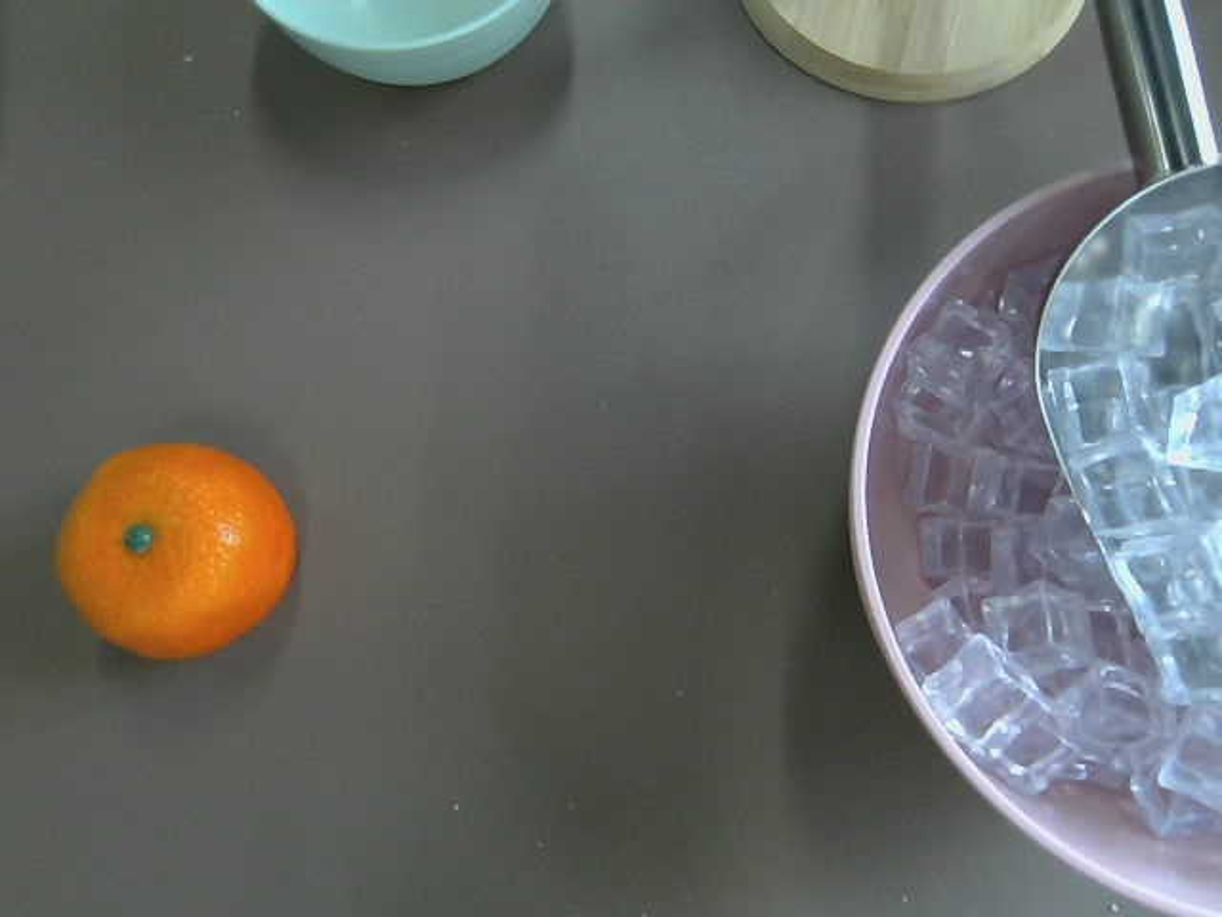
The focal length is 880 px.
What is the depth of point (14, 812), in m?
0.320
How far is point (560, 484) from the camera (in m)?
0.335
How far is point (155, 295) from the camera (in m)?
0.360
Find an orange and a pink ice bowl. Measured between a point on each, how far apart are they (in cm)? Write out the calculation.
Orange: at (178, 553), depth ~ 28.1 cm
Pink ice bowl: at (993, 572), depth ~ 28.3 cm
Gap in the image plane ~ 26.1 cm
Depth gap = 28.3 - 28.1 = 0.2 cm
Straight-line distance = sqrt(gap in the image plane**2 + depth gap**2) = sqrt(26.1**2 + 0.2**2) = 26.1 cm
